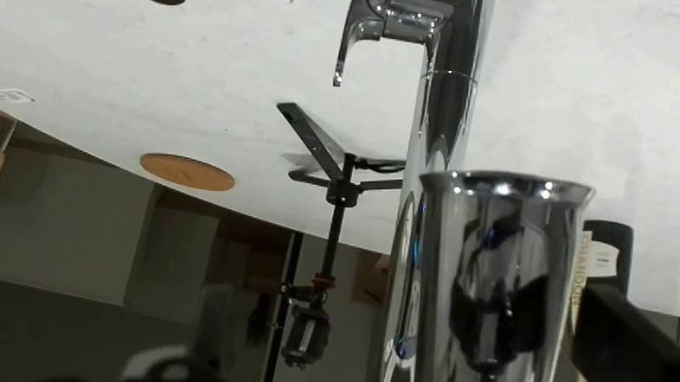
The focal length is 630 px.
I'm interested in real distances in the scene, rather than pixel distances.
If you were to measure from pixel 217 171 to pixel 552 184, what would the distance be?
3.498 feet

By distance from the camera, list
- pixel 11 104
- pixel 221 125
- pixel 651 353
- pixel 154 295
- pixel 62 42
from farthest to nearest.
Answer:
pixel 154 295, pixel 11 104, pixel 221 125, pixel 62 42, pixel 651 353

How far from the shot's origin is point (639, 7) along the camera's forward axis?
511 mm

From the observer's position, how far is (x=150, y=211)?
16.531ft

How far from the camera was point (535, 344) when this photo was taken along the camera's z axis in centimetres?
17.0

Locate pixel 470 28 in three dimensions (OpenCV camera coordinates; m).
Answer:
(0.083, -0.105, 0.432)

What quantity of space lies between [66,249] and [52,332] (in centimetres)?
163.1

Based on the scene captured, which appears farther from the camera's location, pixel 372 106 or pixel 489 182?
pixel 372 106

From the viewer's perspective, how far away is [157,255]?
18.579ft

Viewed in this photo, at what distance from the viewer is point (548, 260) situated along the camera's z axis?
0.565ft

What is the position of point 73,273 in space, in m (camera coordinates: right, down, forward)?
(-2.102, 0.649, 4.820)

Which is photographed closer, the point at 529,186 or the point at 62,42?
the point at 529,186

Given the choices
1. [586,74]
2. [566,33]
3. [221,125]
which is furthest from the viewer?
[221,125]

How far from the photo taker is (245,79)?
764 mm

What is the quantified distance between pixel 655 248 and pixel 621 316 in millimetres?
1120

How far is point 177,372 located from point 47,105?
1.016 m

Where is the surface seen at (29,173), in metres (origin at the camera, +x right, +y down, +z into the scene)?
(-2.468, -0.145, 4.881)

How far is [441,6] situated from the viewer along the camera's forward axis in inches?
17.04

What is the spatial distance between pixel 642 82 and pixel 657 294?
3.521 feet

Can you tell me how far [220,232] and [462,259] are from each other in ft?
19.754

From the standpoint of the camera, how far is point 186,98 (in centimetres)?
86.5

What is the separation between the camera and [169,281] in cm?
564.2
